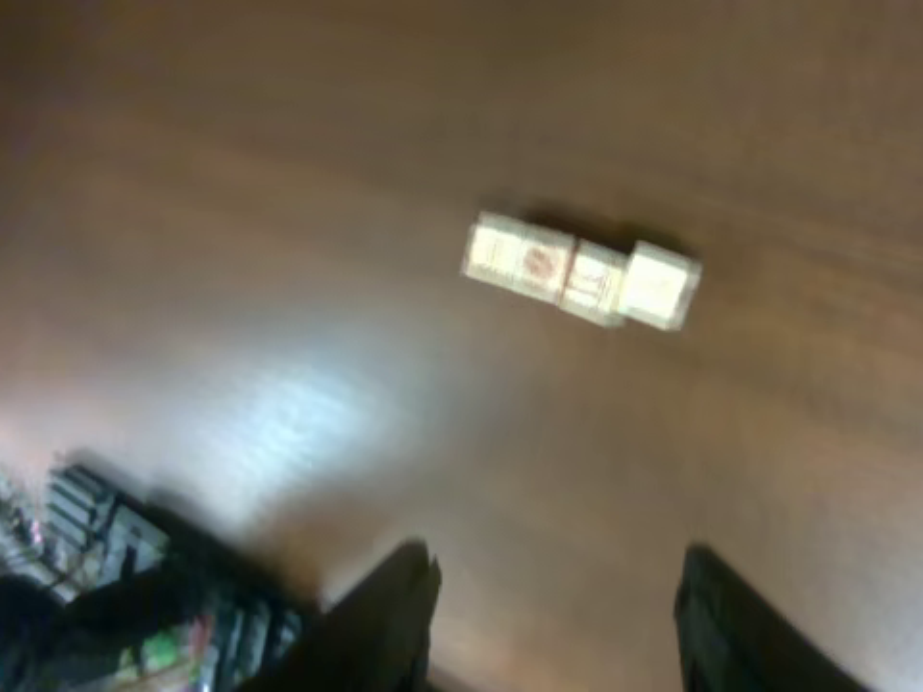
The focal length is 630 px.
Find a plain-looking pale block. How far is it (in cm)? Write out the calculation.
Position in the image: (662, 271)
Edges: (645, 321), (670, 252)
Size in the image = √((670 - 645)² + (321 - 252)²) = 73 px
Physical size ≈ 3.7 cm
Depth = focal length × physical size / size in the image = 630 × 3.7 / 73 = 31.9 cm
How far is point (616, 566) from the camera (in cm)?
36.6
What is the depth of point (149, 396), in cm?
54.3
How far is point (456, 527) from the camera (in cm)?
41.2
